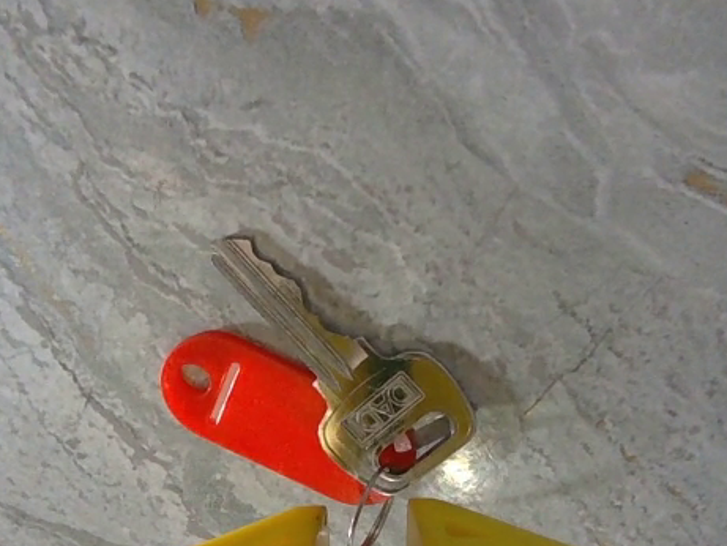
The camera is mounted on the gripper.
To have a horizontal scan of the image reach the red tag located at [238, 393] before the key located at [382, 400], should it begin at the left or right edge? Answer: left
From the camera's viewpoint, would 'go left of the key located at [382, 400]' be a good hint for finding the red tag located at [238, 393]? Answer: yes
